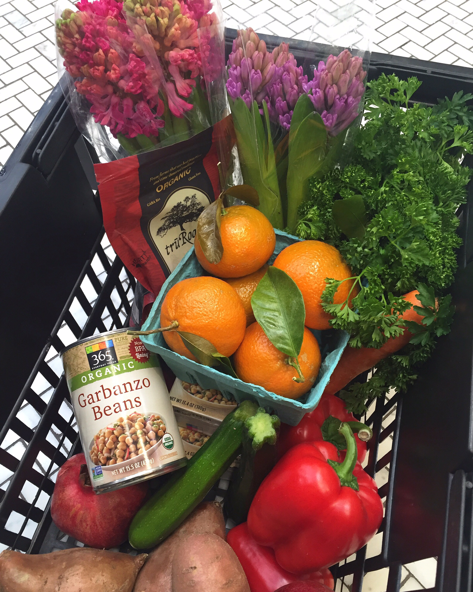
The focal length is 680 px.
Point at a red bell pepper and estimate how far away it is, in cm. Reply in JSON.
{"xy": [316, 507], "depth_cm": 45.8}
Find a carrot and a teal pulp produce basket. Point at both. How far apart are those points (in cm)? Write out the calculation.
Carrot: at (371, 354), depth ≈ 51.2 cm
Teal pulp produce basket: at (226, 381), depth ≈ 46.0 cm
Difference in the image plane ≈ 10.9 cm
Depth difference = 51.2 − 46.0 = 5.2 cm
Total distance = √(difference in the image plane² + depth difference²) = √(10.9² + 5.2²) = 12.1 cm
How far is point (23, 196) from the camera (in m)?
0.47
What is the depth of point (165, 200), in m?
0.52
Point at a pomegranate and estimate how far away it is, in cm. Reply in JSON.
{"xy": [92, 507], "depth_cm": 49.5}
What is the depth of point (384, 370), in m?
0.51
